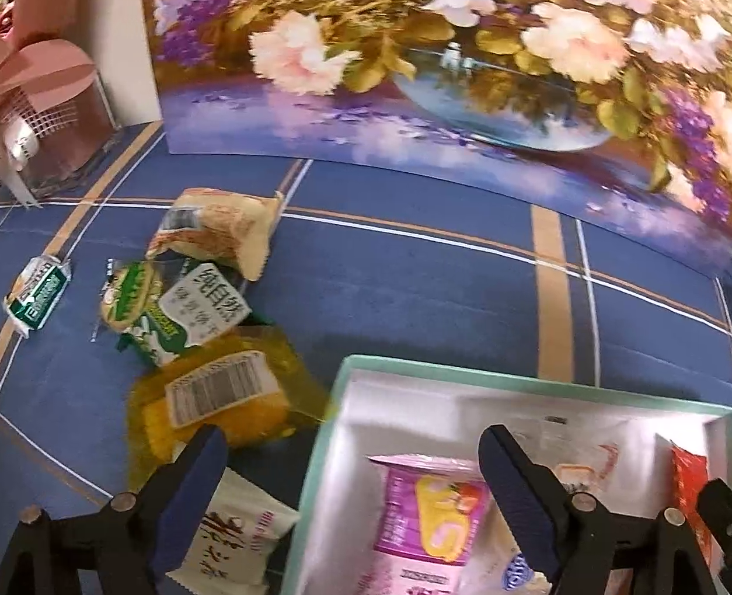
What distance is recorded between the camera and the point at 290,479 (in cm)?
16.1

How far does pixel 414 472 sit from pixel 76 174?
45.5cm

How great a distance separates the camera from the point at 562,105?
0.676 ft

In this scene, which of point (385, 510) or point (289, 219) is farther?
point (289, 219)

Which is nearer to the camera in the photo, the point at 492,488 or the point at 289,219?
the point at 492,488

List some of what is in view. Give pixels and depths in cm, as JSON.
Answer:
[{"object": "bench", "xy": [410, 293], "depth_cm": 22.1}, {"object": "yellow packet", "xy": [217, 398], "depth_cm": 13.9}, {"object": "tan packet", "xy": [220, 232], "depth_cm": 20.5}, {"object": "pink packet", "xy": [424, 550], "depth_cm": 11.2}, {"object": "white packet", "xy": [230, 543], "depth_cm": 11.7}, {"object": "green-and-white packet", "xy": [171, 308], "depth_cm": 17.4}]

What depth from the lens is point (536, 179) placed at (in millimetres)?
255

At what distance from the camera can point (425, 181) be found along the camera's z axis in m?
0.28

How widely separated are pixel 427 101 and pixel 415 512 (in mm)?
258

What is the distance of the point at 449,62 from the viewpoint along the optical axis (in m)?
0.21

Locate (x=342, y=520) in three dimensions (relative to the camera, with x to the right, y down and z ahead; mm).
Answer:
(-11, 106, 148)

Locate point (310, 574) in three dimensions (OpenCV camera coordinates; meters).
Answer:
(-0.025, 0.131, 0.131)

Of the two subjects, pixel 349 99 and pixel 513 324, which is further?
pixel 349 99

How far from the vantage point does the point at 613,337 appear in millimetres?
206

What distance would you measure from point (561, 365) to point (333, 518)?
159 millimetres

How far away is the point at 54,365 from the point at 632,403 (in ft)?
1.28

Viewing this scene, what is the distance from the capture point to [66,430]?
16.4 centimetres

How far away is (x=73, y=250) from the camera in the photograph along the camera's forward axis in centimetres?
24.8
